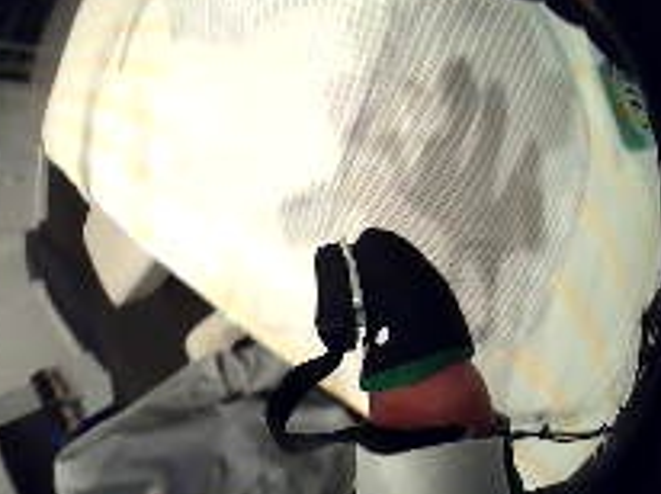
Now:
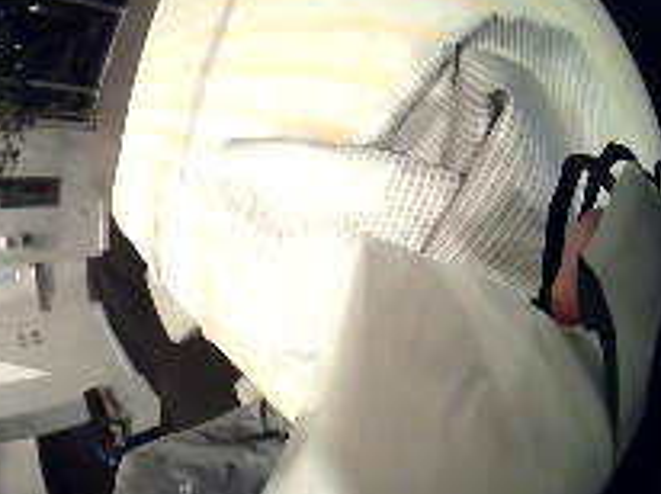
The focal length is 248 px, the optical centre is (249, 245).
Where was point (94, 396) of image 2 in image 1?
[42, 379]
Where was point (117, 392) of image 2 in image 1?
[64, 373]
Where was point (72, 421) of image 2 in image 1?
[24, 409]
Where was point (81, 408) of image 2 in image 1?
[30, 394]
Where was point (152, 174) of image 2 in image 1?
[89, 77]
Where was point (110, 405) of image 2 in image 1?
[59, 388]
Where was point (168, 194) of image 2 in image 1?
[104, 88]
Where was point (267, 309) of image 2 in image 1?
[221, 171]
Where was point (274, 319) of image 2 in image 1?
[230, 181]
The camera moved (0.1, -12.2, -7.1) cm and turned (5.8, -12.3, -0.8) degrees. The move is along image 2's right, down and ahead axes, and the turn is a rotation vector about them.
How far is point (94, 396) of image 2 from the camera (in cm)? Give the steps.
Same point in image 1: (42, 379)
Lens distortion: too large to triangulate
Depth ≈ 202.1 cm
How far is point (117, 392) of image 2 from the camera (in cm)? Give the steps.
Same point in image 1: (64, 373)
Lens distortion: too large to triangulate
Depth ≈ 224.3 cm
